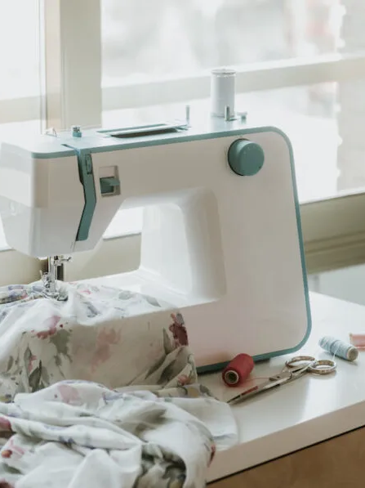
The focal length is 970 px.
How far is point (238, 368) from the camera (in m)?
1.288
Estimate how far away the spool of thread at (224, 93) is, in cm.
135.8
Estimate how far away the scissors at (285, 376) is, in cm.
130.6
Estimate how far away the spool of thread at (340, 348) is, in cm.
135.4
